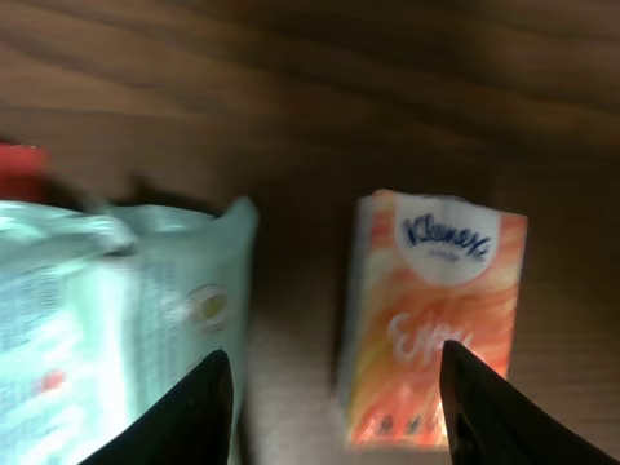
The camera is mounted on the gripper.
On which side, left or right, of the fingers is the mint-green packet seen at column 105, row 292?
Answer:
left
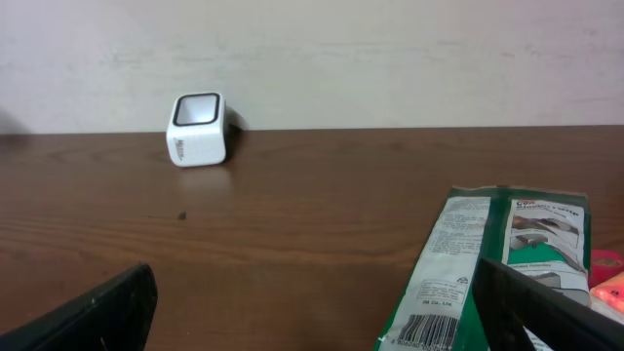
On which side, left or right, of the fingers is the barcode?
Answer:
right
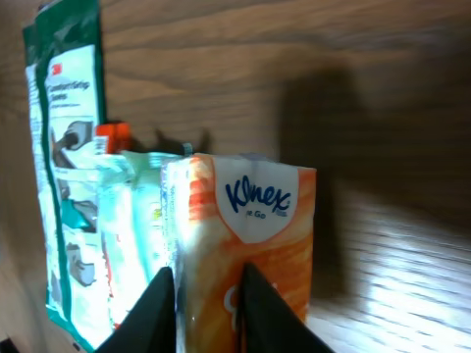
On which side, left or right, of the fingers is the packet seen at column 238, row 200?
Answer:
right
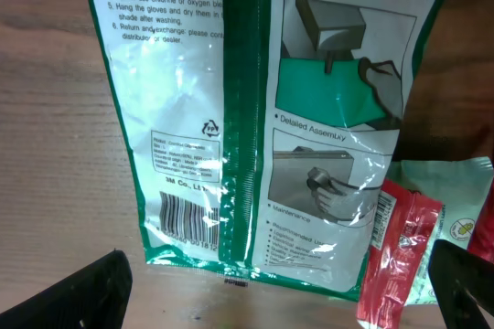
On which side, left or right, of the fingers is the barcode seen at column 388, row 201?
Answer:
right
